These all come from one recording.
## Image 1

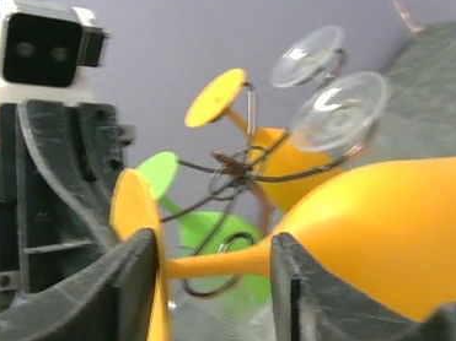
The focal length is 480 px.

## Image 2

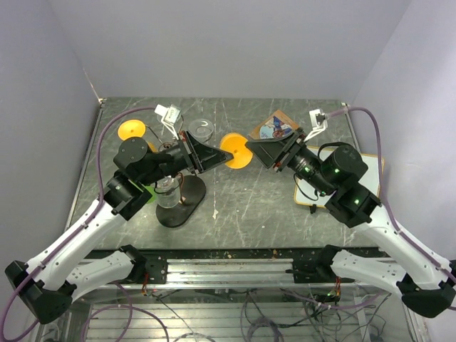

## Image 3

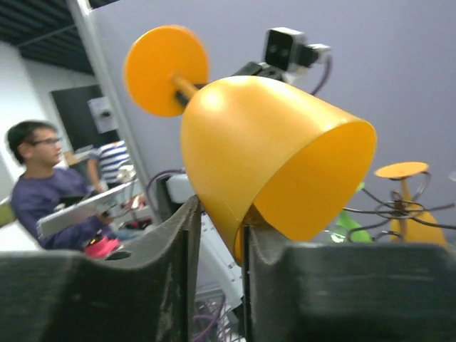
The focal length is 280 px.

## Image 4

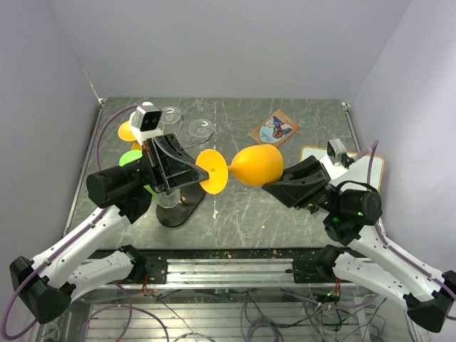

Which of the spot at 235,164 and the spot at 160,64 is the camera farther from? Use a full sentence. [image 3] Of the spot at 235,164 and the spot at 160,64, the one farther from the camera is the spot at 160,64.
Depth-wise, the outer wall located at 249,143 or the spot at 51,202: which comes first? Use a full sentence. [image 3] In the comparison between the outer wall located at 249,143 and the spot at 51,202, the closer to the camera is the outer wall located at 249,143.
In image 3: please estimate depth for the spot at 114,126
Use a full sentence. The spot at 114,126 sits 98 cm from the camera.
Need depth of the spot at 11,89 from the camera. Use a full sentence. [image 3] The depth at the spot at 11,89 is 273 cm.
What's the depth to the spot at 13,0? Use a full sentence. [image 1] The spot at 13,0 sits 25 cm from the camera.
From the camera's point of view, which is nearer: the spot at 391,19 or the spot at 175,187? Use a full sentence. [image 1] When the spot at 391,19 and the spot at 175,187 are compared by distance to the camera, the closer is the spot at 175,187.
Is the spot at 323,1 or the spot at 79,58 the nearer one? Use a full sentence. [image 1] From the camera's viewpoint, the closer of the spot at 323,1 and the spot at 79,58 is the spot at 79,58.
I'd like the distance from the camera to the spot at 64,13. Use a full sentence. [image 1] The camera sees the spot at 64,13 at a depth of 26 cm.
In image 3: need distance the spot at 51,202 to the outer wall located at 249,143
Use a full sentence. The spot at 51,202 and the outer wall located at 249,143 are 148 cm apart.
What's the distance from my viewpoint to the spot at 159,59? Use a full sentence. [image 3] The spot at 159,59 is at a depth of 22 cm.
